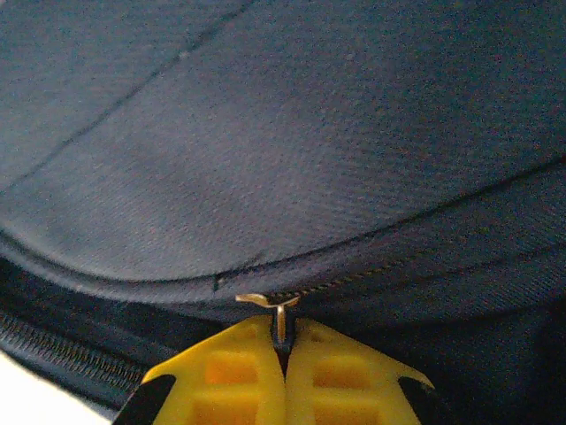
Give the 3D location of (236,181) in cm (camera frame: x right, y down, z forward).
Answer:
(-0.9, -0.6, 6.6)

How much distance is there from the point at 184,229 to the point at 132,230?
0.012 meters

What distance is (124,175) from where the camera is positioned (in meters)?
0.070

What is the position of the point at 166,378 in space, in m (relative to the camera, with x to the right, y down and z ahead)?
(-0.021, 0.030, 0.063)

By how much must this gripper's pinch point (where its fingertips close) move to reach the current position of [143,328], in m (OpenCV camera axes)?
(-0.041, 0.000, 0.006)

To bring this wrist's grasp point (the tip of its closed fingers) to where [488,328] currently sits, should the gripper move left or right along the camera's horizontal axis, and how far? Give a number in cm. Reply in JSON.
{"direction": "right", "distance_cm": 4.8}

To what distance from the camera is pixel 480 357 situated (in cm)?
8.4

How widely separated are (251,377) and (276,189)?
1.52 inches

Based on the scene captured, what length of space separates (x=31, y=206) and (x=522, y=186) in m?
0.103

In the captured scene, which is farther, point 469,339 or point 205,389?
point 469,339

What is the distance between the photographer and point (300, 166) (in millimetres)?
62

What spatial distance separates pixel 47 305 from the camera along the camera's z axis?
0.103 meters

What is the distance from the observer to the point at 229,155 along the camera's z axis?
0.064 m

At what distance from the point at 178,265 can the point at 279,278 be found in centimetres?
2.3

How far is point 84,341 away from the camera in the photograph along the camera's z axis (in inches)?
4.04

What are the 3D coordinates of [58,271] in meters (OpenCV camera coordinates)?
(-0.057, 0.015, 0.088)

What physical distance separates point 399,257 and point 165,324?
0.223ft

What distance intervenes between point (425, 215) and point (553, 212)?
0.88 inches

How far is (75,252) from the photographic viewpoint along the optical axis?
84mm

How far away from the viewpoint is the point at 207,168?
6.6 centimetres

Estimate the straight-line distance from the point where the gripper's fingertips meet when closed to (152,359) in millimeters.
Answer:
40

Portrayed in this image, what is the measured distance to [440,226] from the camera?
0.211 ft
